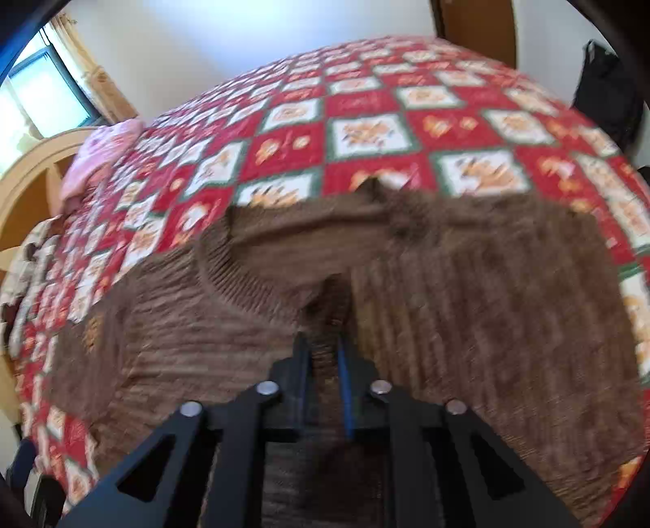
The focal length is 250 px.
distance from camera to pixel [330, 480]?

9.0 centimeters.

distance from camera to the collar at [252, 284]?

15.0 centimeters.

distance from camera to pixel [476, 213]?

12.0 centimeters.

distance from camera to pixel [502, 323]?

9.2 centimeters.

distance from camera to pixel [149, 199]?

32.6 centimeters.

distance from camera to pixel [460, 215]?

12.3 centimeters.

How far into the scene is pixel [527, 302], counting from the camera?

9.0 centimeters.

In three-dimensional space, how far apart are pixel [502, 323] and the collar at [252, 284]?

14.0 centimeters.

